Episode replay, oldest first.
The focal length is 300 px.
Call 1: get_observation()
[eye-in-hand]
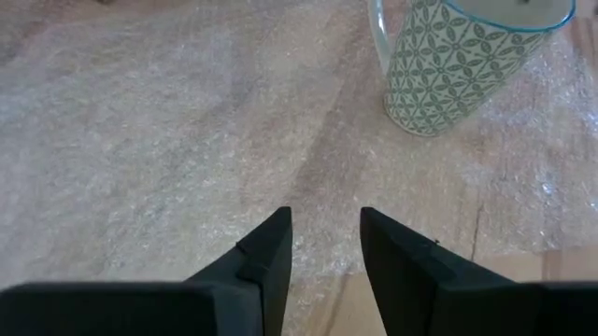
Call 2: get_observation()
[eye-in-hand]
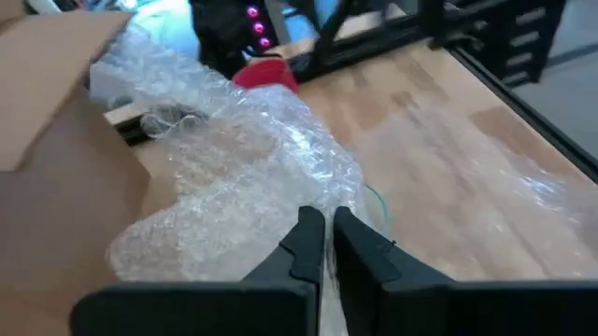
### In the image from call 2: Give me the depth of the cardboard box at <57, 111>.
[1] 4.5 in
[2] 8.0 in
[2]

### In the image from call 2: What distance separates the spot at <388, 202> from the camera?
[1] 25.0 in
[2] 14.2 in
[2]

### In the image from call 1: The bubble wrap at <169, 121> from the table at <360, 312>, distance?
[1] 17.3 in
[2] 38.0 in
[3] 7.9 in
[3]

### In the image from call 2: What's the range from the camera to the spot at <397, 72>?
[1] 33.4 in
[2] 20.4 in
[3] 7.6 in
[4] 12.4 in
[2]

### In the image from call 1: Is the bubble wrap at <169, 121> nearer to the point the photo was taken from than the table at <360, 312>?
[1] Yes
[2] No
[2]

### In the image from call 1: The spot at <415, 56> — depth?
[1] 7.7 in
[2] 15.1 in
[1]

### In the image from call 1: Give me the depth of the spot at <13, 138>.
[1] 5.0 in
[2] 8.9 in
[2]

